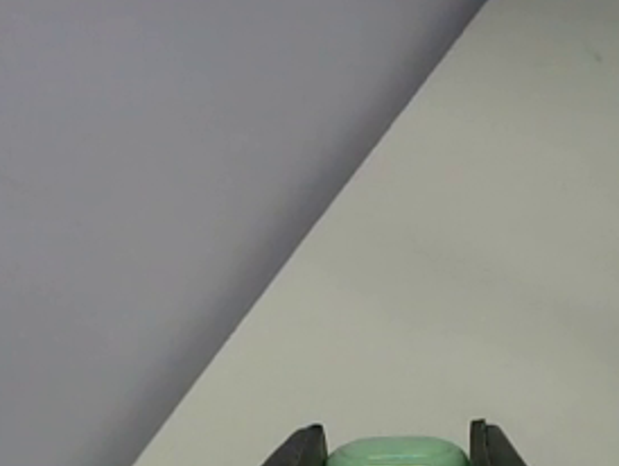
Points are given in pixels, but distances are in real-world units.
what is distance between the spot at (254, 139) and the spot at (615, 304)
28.8 centimeters

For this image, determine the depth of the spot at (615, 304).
47.8 centimeters

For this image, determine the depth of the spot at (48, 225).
58.3 centimeters

